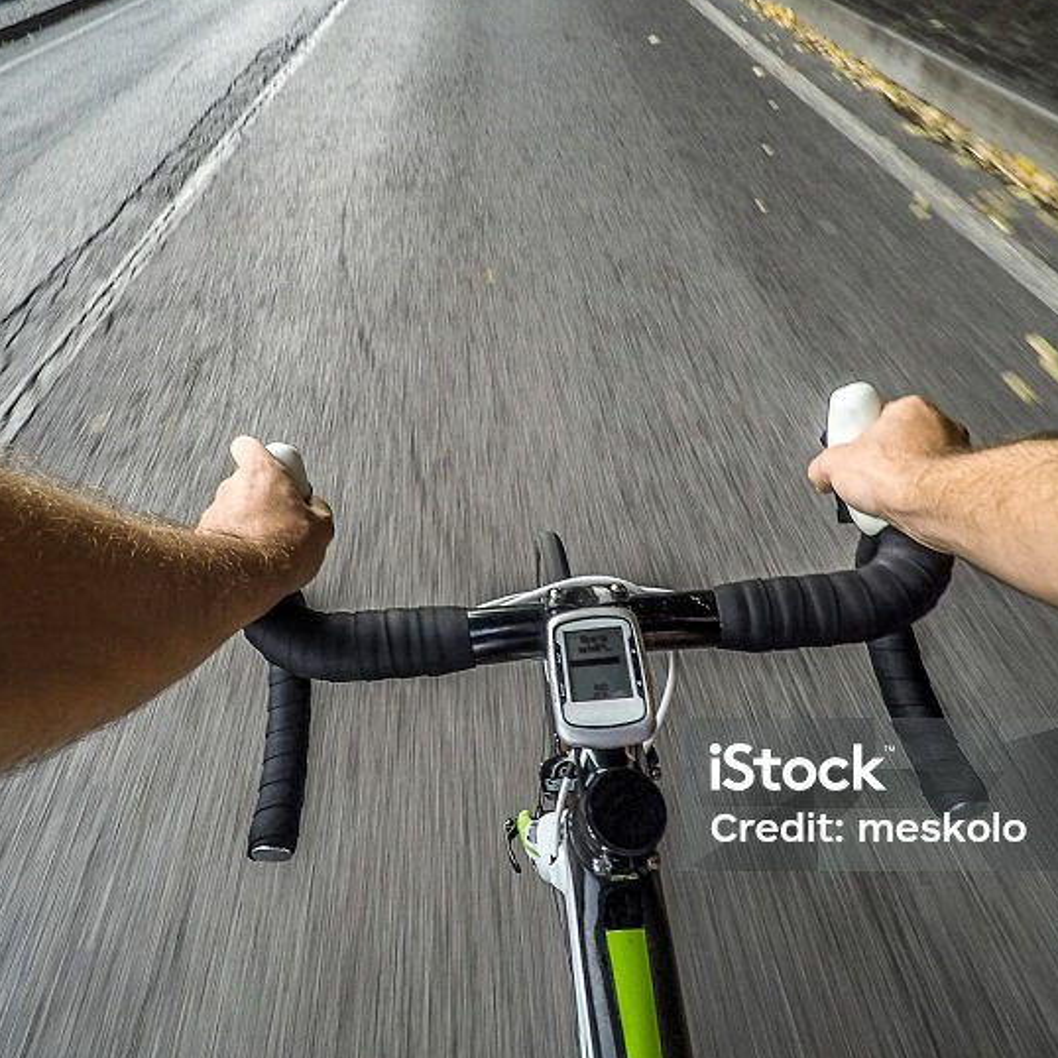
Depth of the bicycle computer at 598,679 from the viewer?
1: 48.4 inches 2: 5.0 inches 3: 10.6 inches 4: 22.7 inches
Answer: 4
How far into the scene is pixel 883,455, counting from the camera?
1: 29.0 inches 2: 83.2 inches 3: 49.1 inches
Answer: 1
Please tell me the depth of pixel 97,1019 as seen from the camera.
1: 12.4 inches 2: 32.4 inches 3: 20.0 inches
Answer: 2
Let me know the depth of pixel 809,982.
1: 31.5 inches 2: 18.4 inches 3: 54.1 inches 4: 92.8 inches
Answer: 1
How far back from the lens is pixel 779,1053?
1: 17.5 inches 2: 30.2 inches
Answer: 2
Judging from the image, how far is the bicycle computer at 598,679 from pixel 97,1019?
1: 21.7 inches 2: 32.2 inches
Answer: 1
